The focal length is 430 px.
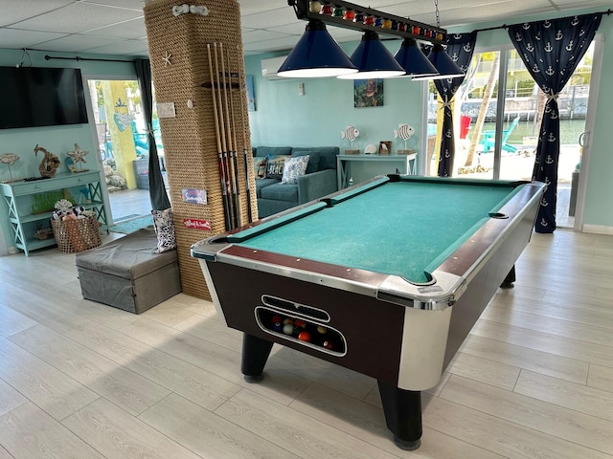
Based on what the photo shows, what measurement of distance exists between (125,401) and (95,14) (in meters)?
2.88

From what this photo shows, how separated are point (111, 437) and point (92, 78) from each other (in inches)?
196

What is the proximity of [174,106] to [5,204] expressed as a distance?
3.09 metres

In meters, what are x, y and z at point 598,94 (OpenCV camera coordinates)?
(2.95, -1.37, 4.37)

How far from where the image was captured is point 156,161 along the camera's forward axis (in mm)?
6211

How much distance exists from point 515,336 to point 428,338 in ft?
4.92

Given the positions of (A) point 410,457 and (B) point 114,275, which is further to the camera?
(B) point 114,275

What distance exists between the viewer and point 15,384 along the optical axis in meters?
2.50

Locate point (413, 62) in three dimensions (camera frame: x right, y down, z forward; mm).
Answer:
(618, -967, 2498)

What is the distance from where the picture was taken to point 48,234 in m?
5.19

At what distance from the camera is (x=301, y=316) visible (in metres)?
1.89

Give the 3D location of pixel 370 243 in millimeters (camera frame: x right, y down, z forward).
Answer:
(310, 68, 2104)

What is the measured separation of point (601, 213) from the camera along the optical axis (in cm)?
462

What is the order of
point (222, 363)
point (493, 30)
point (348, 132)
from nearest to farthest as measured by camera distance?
1. point (222, 363)
2. point (493, 30)
3. point (348, 132)

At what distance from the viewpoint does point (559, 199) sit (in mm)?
5273

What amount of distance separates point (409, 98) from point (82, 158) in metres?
4.16

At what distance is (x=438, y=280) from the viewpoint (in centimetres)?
156

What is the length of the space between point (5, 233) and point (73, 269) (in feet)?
4.31

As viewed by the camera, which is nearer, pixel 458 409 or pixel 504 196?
pixel 458 409

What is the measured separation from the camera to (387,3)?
3506mm

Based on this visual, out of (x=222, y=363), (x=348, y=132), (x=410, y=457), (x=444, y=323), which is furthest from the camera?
(x=348, y=132)

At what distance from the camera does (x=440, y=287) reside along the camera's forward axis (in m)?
1.50

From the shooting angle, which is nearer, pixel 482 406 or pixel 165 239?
pixel 482 406
